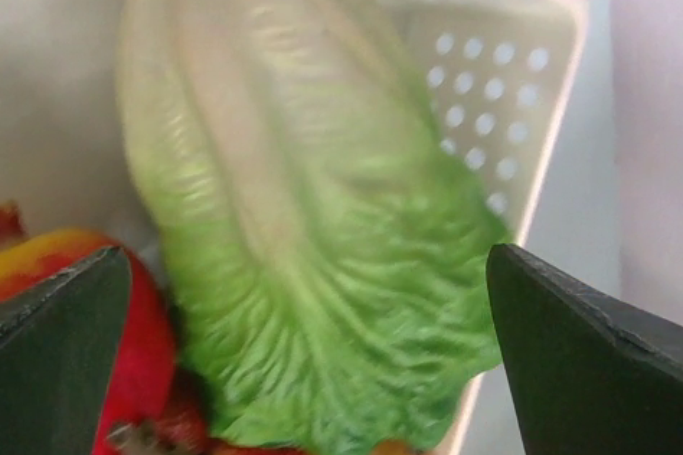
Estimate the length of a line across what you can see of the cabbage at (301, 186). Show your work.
Actual size ≈ 8.6 cm
Opposite edges: (158, 226), (439, 148)
Size in pixels = √((439 - 158)² + (226 - 148)²) = 292 px
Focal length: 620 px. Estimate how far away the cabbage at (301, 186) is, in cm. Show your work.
Depth = focal length · actual size / size in pixels = 620 · 8.6 / 292 = 18.3 cm
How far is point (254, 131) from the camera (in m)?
0.159
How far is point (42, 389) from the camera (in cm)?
10.4
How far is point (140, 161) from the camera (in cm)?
16.6
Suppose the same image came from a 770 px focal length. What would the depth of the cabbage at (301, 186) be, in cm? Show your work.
Depth = focal length · actual size / size in pixels = 770 · 8.6 / 292 = 22.7 cm
